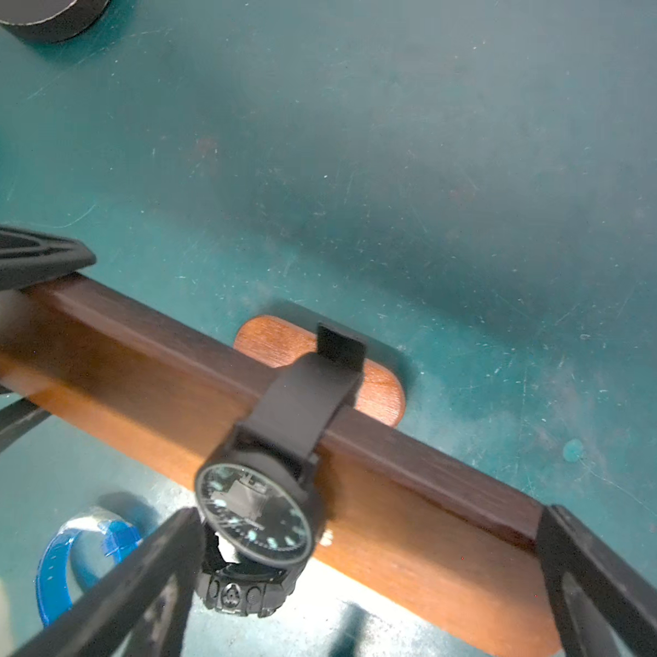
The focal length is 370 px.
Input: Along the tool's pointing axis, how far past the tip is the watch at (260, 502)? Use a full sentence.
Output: For the fingertips to be even with the watch at (260, 502), the arm must advance 0.3 in.
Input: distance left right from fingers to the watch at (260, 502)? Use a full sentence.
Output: The TCP must translate sideways to align with the watch at (260, 502), by 1.2 in left.
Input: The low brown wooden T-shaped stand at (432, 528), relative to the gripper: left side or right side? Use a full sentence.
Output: The lateral correction needed for the low brown wooden T-shaped stand is to the right.
